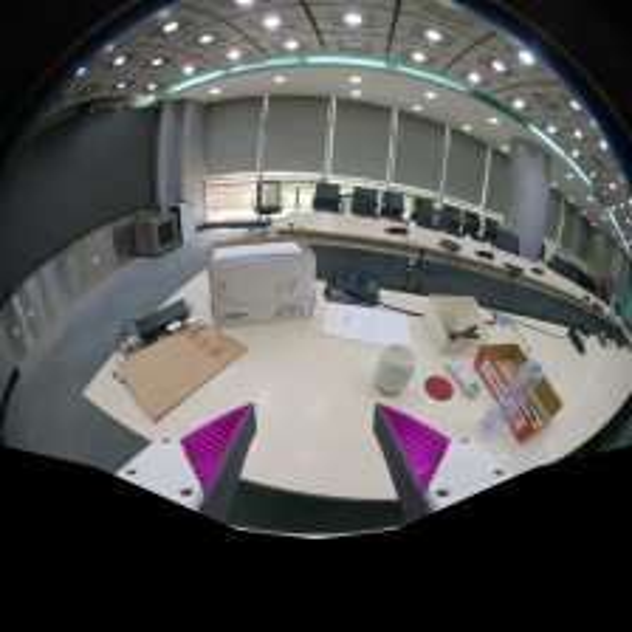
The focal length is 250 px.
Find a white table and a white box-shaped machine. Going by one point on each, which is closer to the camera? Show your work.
White table: pixel (297, 382), depth ≈ 58.9 cm
White box-shaped machine: pixel (260, 280), depth ≈ 69.0 cm
Compare the depths: 58.9 < 69.0
Closer to the camera: white table
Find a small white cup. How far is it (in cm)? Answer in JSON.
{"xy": [396, 371], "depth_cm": 52.5}
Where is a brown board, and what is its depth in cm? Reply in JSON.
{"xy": [181, 368], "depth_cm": 57.4}
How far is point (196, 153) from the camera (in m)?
3.607
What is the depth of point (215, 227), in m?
4.875
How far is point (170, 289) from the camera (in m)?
2.503
